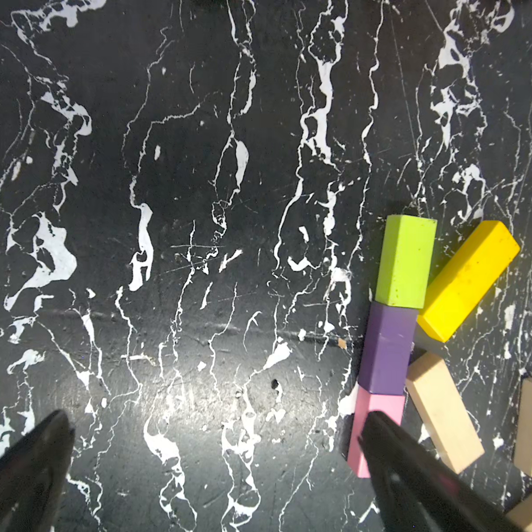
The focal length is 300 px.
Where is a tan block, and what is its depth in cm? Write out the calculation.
Location: (433, 392)
Edges: (418, 359), (467, 466)
Size in pixels = √((467 − 418)² + (466 − 359)²) = 118 px
True size ≈ 9.3 cm
Depth = focal length × true size / size in pixels = 300 × 9.3 / 118 = 23.6 cm
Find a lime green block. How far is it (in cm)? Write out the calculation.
Location: (410, 231)
Edges: (398, 306), (412, 216)
Size in pixels = √((412 − 398)² + (306 − 216)²) = 91 px
True size ≈ 6.0 cm
Depth = focal length × true size / size in pixels = 300 × 6.0 / 91 = 19.8 cm
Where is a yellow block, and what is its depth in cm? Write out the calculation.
Location: (457, 289)
Edges: (424, 330), (507, 228)
Size in pixels = √((507 − 424)² + (330 − 228)²) = 132 px
True size ≈ 9.4 cm
Depth = focal length × true size / size in pixels = 300 × 9.4 / 132 = 21.4 cm
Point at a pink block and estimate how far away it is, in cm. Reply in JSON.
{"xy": [377, 400], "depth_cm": 21.6}
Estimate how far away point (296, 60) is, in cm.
19.8
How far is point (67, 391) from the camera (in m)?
0.19
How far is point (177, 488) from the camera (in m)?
0.21
